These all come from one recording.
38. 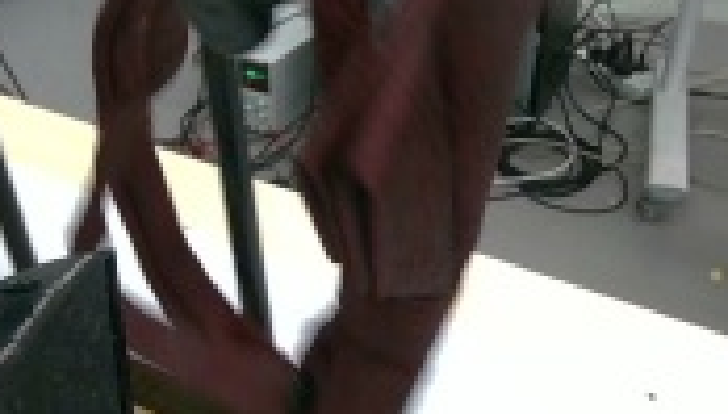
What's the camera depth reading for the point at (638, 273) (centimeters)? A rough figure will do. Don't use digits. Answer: one hundred forty-one centimetres
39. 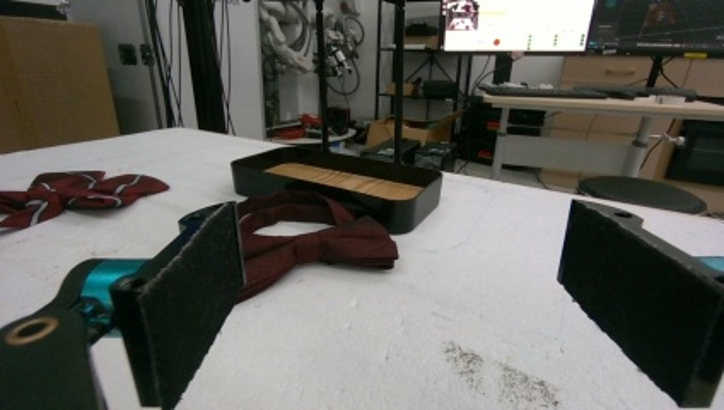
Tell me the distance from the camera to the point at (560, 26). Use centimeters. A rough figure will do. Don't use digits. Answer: one hundred forty-nine centimetres
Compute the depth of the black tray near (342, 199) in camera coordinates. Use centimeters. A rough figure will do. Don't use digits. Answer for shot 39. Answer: thirty-one centimetres
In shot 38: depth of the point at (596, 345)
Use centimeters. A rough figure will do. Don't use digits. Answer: thirty-five centimetres
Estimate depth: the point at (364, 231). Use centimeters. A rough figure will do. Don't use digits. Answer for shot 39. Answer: twenty-seven centimetres
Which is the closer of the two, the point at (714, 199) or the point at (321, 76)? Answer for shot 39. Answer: the point at (321, 76)
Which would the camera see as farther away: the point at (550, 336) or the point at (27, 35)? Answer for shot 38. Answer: the point at (27, 35)
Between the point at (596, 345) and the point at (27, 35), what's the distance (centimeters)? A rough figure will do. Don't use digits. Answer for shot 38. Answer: two hundred fifteen centimetres
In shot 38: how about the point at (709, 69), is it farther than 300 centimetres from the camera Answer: no
